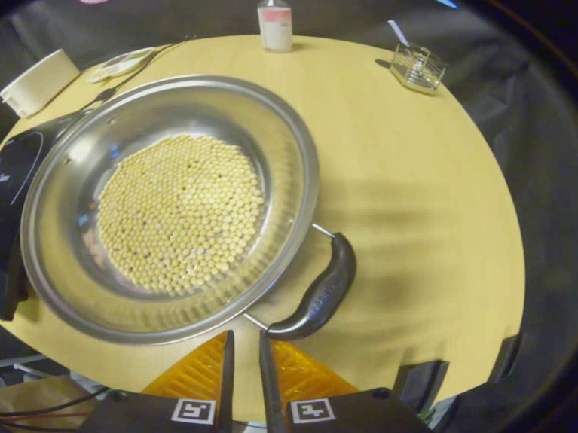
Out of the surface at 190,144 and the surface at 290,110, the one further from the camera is the surface at 190,144.
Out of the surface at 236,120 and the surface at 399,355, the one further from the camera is the surface at 236,120.
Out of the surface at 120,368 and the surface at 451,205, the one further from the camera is the surface at 451,205.
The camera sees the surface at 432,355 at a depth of 17.3 cm.
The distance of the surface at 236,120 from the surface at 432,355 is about 33.9 cm.
